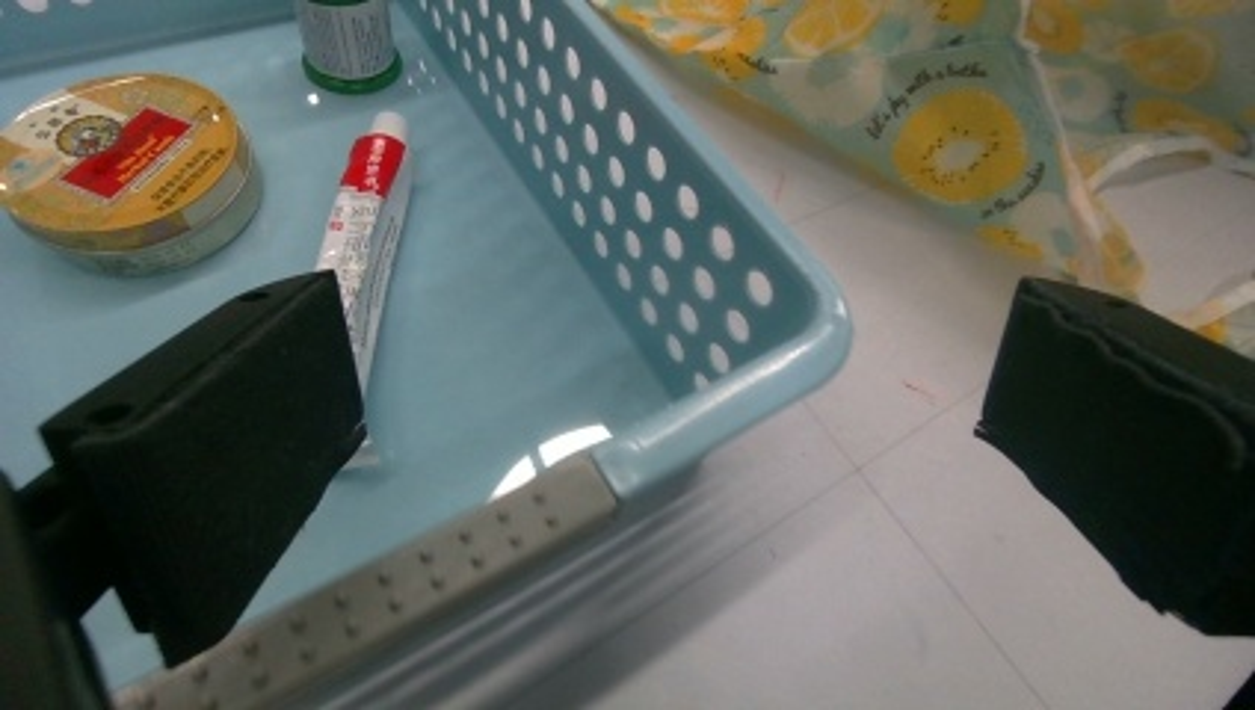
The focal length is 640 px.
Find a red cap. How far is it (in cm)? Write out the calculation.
Position in the image: (377, 158)
Endpoints: (357, 145), (402, 160)
Apparent size = sqrt((402 - 357)^2 + (160 - 145)^2) = 47 px
True size ≈ 1.6 cm
Depth = focal length * true size / apparent size = 640 * 1.6 / 47 = 21.8 cm
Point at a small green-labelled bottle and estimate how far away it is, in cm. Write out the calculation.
Position in the image: (347, 45)
Endpoints: (303, 47), (395, 47)
Apparent size = 395 - 303 = 92 px
True size ≈ 3.4 cm
Depth = focal length * true size / apparent size = 640 * 3.4 / 92 = 23.7 cm
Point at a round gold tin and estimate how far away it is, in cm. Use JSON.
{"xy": [119, 167], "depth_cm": 19.9}
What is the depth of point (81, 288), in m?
0.201
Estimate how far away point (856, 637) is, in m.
0.182
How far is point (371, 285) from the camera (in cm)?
19.7
